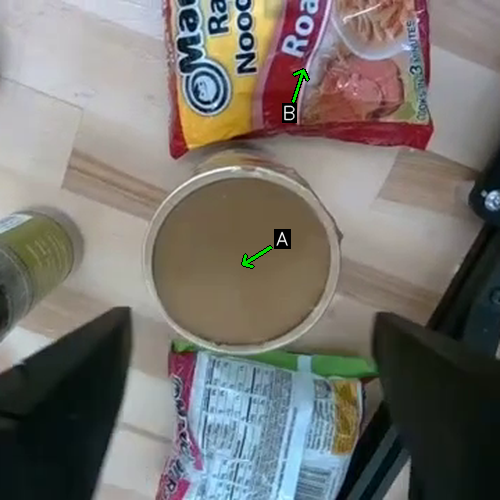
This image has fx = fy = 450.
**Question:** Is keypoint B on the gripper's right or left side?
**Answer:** right

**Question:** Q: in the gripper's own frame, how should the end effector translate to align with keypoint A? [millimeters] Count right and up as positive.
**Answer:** -1, 5

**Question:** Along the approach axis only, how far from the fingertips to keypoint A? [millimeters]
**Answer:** 30

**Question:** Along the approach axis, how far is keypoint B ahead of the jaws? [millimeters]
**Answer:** 98

